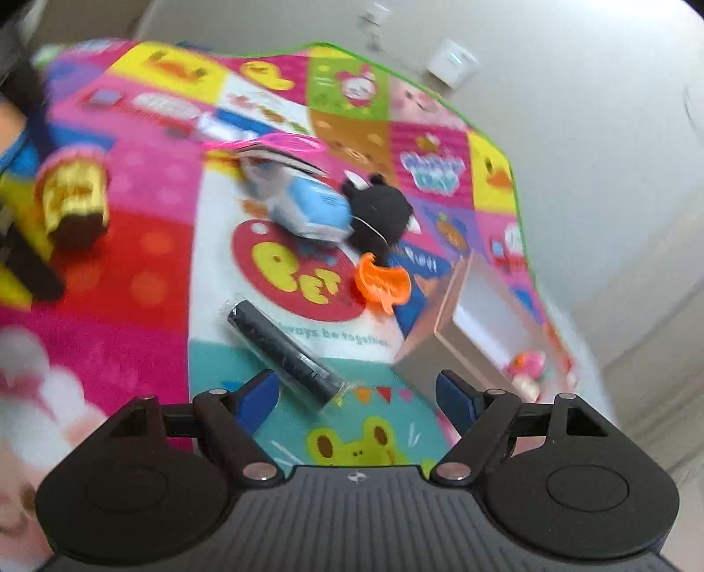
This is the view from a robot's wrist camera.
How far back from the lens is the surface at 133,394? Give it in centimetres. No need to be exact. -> That's 12 centimetres.
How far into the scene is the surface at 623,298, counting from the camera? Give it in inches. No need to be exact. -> It's about 42 inches away.
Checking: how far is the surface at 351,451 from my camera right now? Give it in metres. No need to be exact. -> That's 0.18 metres.
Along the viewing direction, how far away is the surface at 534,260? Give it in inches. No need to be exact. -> 47 inches, roughly.
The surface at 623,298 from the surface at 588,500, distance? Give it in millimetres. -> Straight line: 1530 millimetres.
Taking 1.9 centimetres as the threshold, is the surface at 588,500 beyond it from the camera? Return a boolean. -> true
